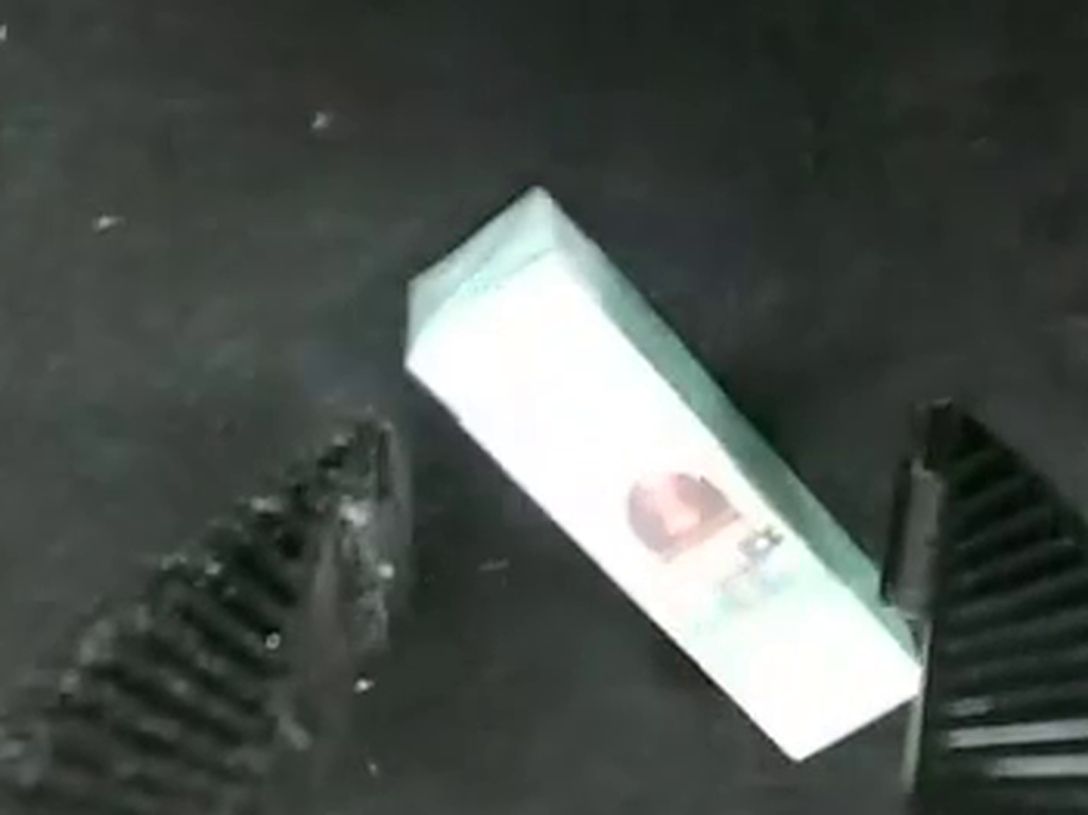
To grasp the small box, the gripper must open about 1.9 centimetres.
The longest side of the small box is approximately 6.5 centimetres.
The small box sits 12.5 centimetres from the camera.
